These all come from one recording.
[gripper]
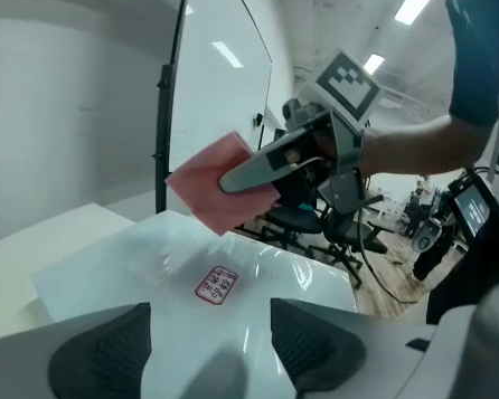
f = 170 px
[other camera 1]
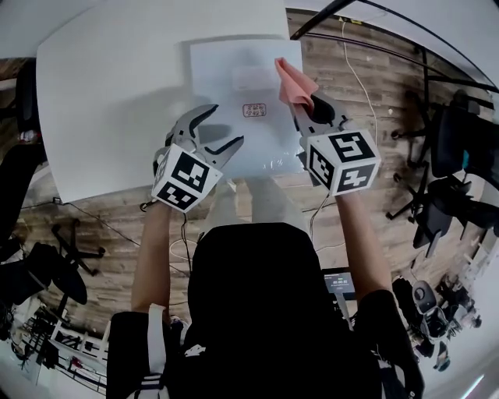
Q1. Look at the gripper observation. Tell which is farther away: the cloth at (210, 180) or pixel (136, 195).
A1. pixel (136, 195)

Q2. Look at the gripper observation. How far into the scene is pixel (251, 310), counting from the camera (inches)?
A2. 5.6 inches

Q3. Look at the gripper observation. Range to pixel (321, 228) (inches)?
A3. 59.8 inches

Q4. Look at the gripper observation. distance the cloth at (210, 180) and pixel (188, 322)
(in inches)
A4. 5.8 inches

